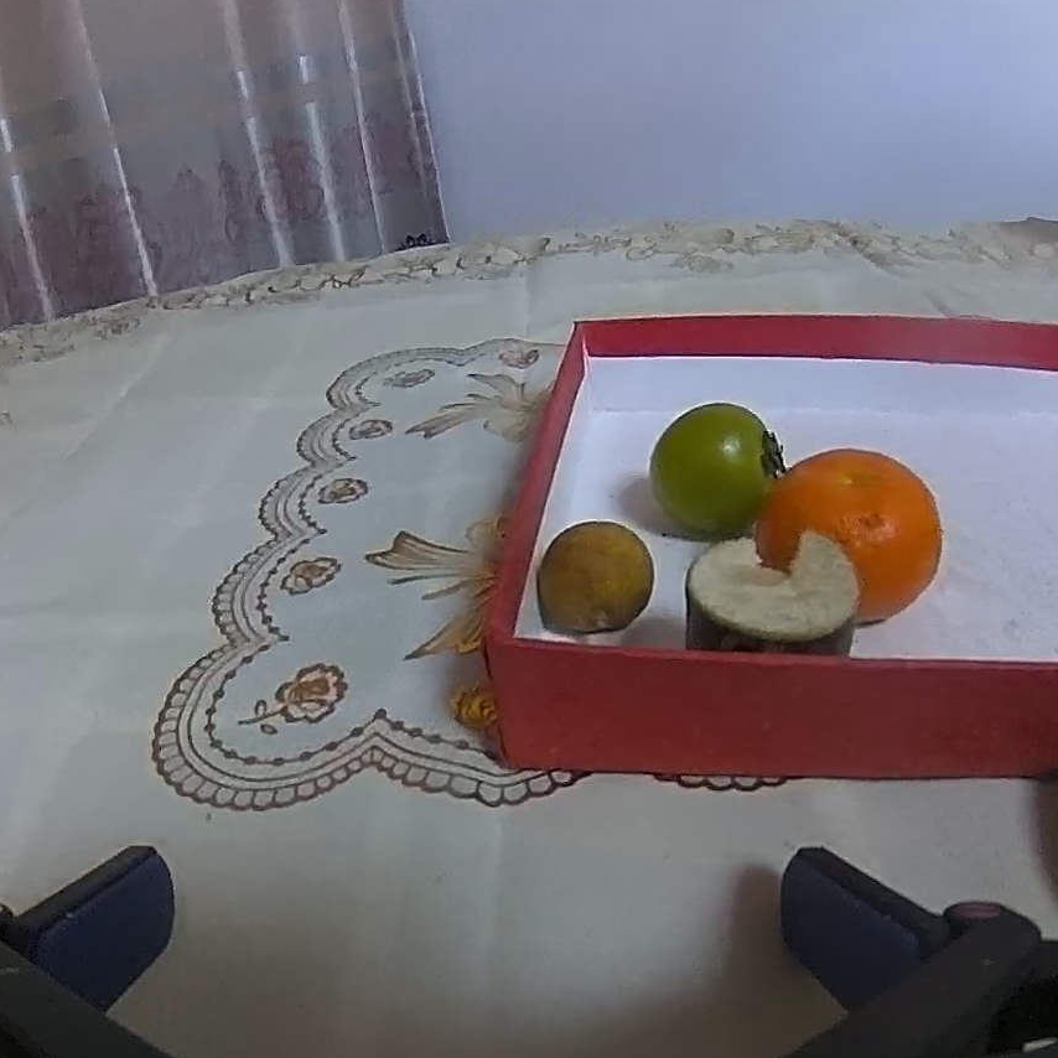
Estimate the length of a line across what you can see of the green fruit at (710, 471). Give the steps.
True span ~ 3.7 cm
Edge pixels: (677, 529), (746, 410)
Span in pixels = sqrt((746 - 677)**2 + (529 - 410)**2) = 138 px
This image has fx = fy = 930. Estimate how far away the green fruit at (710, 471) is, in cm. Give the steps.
Depth = focal length * true span / span in pixels = 930 * 3.7 / 138 = 24.9 cm
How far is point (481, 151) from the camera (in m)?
1.173
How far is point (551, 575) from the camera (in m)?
0.212
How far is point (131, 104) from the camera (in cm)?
79.8
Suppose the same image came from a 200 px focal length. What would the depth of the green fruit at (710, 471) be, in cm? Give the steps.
Depth = focal length * true span / span in pixels = 200 * 3.7 / 138 = 5.4 cm
